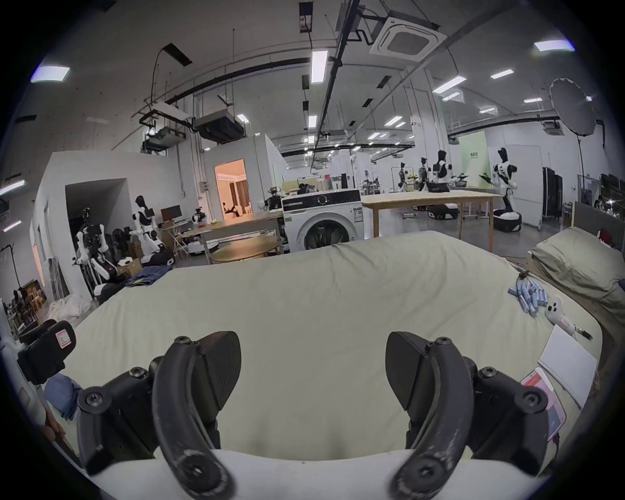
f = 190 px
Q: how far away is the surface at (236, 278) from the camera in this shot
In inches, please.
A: 29.2 inches
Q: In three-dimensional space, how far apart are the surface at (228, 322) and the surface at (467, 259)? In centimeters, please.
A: 86.8 centimeters
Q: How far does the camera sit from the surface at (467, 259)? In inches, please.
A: 22.1 inches
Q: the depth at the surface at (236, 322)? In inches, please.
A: 17.8 inches
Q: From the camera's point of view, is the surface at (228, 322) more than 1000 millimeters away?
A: nope
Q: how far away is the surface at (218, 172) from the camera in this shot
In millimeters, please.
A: 5919 millimeters
